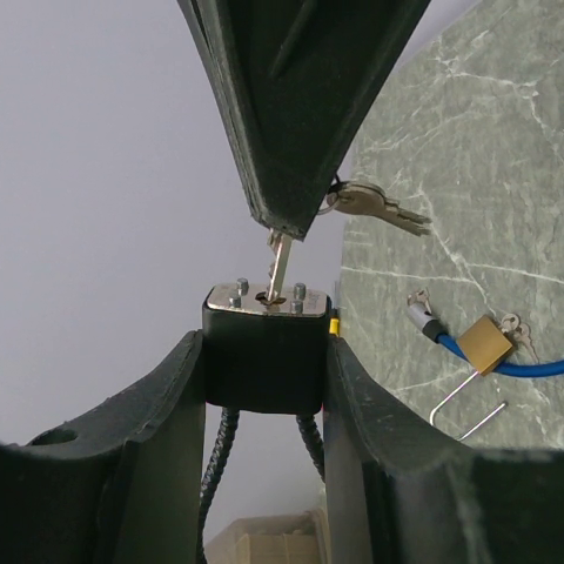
Q1. Find the distance between the black lock at (264, 340) and the camera. Tell me briefly.
A1. Roughly 13 cm.

Q2. Find the distance between the small key at (358, 199) and the camera. Tell me briefly.
A2. Roughly 13 cm.

Q3. If you measured straight from the small key at (358, 199) to the black lock at (264, 340) with a ruler, what would you get? Tell me briefly.
A3. About 4 cm, straight-line.

Q4. Width across the black lock at (264, 340), please. Tell me briefly.
A4. Close to 3 cm.

